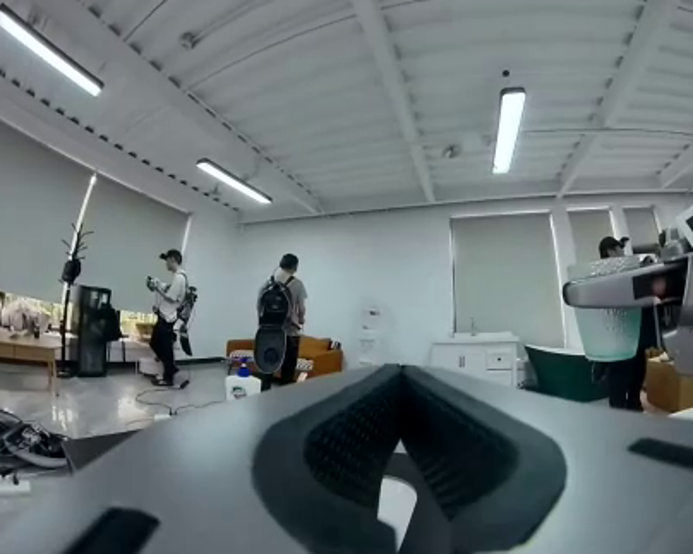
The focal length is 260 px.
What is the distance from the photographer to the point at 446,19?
1.099 meters

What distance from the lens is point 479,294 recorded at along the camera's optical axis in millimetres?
3270

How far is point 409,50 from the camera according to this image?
1.408 m

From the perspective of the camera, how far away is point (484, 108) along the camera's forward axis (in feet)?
5.984

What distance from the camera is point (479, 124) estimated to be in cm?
204.0

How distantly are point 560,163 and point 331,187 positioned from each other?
3.218 m

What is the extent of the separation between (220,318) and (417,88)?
487.8 centimetres

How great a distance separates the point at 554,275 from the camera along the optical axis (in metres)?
2.847

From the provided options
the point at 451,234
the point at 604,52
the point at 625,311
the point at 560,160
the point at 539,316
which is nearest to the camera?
the point at 625,311

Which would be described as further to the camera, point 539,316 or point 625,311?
point 539,316

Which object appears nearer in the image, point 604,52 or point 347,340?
point 604,52

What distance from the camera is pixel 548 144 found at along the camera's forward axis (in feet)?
6.826

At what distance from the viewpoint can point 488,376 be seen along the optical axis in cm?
254.4

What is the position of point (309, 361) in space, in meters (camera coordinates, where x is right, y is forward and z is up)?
(-0.497, 3.418, -1.102)

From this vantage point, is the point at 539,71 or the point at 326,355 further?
the point at 326,355

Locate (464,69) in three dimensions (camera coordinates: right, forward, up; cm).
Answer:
(84.5, 146.8, 159.8)

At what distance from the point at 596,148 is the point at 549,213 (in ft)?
4.573

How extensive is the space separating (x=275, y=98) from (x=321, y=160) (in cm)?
105.6

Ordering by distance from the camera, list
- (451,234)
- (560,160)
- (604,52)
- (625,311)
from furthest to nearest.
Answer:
(451,234)
(560,160)
(604,52)
(625,311)

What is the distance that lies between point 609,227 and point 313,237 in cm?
477.4

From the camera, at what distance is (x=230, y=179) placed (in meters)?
2.917

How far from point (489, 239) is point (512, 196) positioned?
70.0 cm

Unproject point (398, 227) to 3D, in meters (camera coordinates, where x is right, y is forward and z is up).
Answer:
(0.794, 3.865, 0.765)
